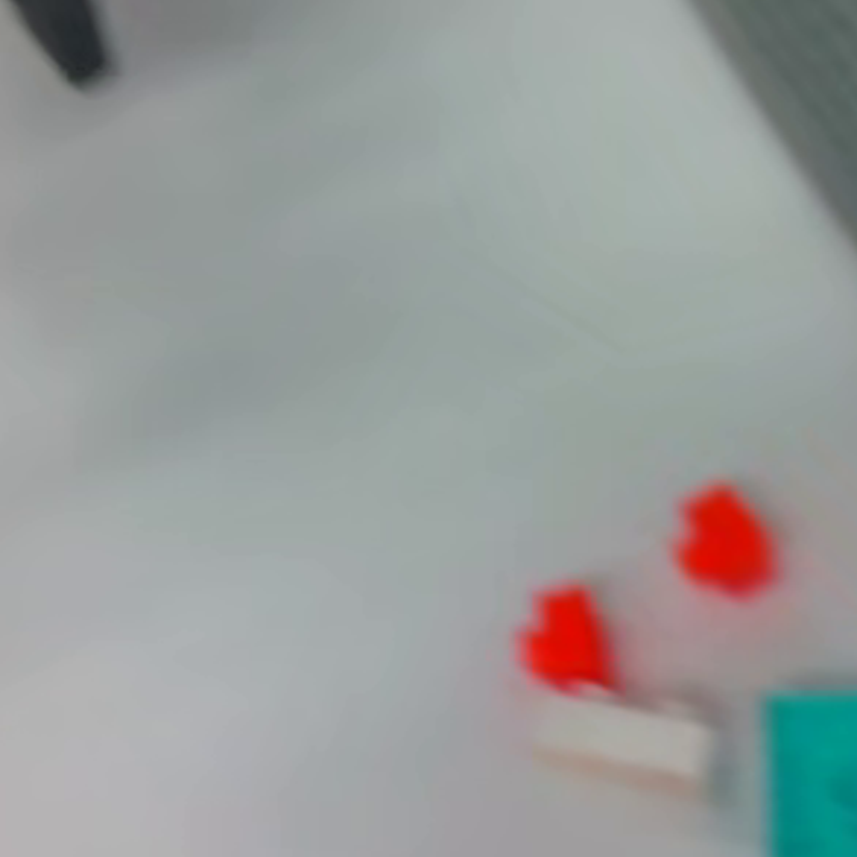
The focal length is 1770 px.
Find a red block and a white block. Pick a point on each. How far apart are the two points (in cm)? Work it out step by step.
Red block: pixel (726, 554), depth ≈ 32.5 cm
White block: pixel (656, 747), depth ≈ 31.6 cm
Difference across the image ≈ 3.6 cm
Depth difference = 32.5 − 31.6 = 0.9 cm
Distance = √(difference across the image² + depth difference²) = √(3.6² + 0.9²) = 3.7 cm
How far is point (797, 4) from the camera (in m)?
0.338
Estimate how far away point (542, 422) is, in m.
0.369
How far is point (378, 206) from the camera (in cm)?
41.6
